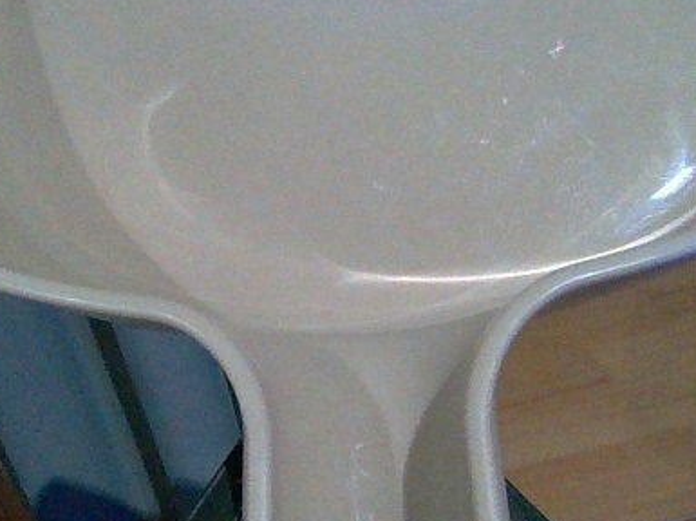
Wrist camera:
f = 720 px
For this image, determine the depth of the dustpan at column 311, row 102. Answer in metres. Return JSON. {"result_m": 0.170}
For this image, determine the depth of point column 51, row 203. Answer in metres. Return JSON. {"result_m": 0.168}
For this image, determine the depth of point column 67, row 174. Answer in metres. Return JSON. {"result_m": 0.172}
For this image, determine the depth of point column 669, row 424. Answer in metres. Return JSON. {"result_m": 0.535}
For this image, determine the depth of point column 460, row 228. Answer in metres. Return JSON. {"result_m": 0.156}
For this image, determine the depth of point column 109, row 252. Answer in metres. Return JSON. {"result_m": 0.162}
